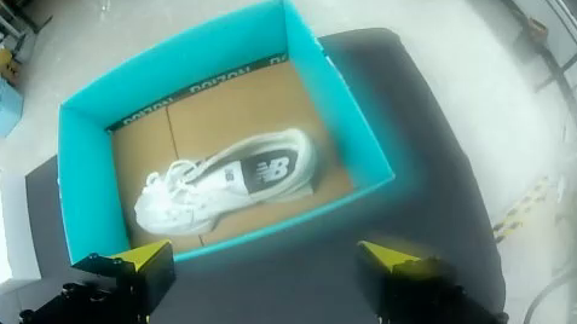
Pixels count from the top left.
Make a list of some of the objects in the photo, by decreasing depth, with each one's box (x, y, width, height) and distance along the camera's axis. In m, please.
- brown cardboard box: [112, 62, 241, 189], 0.440 m
- white sneaker: [134, 128, 184, 108], 0.320 m

